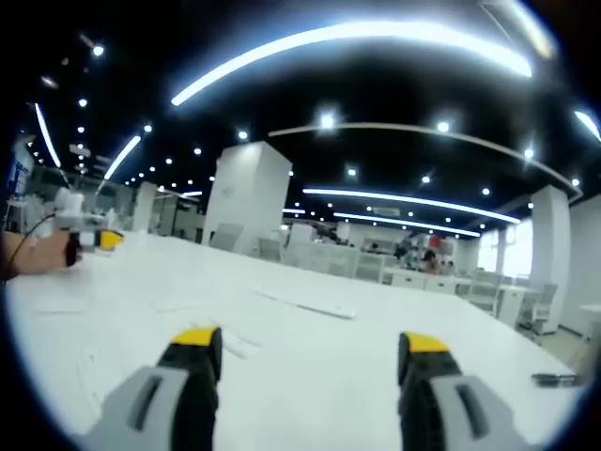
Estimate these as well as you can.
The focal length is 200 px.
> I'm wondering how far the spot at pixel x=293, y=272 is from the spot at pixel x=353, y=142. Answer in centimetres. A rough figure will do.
315 cm or so.
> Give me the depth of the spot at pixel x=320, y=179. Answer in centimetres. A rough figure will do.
It's roughly 509 cm from the lens.
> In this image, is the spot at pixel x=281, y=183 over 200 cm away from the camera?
yes
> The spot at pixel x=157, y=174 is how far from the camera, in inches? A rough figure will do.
Somewhere near 183 in.
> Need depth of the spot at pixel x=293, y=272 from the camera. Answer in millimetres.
Maybe 977 mm.
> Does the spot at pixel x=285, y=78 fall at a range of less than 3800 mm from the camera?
yes
